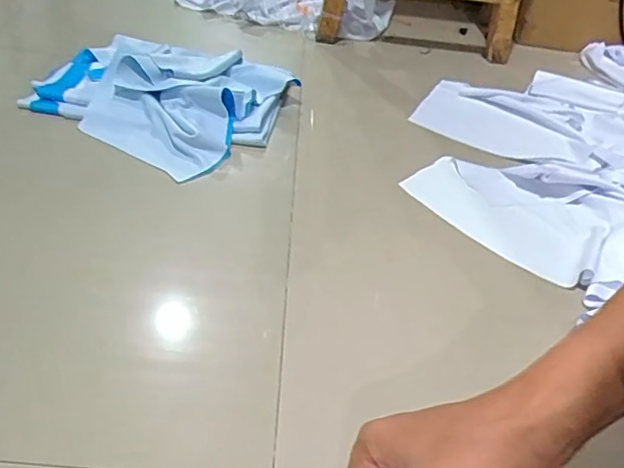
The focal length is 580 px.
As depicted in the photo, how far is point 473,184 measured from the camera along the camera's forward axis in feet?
2.220

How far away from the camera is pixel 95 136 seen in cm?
64.8

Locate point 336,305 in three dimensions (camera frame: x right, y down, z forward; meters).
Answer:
(0.021, 0.061, 0.495)

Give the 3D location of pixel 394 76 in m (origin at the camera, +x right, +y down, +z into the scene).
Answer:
(0.132, -0.252, 0.935)

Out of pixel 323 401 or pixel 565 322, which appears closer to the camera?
pixel 323 401

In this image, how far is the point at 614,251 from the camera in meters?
0.602

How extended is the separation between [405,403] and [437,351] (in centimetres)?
6.2

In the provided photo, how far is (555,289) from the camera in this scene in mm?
548

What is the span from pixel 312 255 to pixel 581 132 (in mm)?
492

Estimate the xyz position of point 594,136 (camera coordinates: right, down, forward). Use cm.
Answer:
(38.9, -13.5, 80.6)

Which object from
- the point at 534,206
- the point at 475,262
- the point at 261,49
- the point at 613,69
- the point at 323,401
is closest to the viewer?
the point at 323,401

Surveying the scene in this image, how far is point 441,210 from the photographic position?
62.7cm

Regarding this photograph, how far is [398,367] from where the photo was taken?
0.457 meters

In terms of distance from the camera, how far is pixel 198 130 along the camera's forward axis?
25.33 inches

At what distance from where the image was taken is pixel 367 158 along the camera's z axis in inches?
27.43

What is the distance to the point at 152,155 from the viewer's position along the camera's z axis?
627 mm

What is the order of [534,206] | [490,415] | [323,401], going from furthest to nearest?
[534,206]
[323,401]
[490,415]

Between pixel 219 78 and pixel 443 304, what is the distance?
0.425 metres

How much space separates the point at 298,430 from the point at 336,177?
12.62 inches

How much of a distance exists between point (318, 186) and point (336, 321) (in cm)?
18.4

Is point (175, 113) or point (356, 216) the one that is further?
point (175, 113)

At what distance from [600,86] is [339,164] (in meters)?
0.567

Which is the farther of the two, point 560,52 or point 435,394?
point 560,52
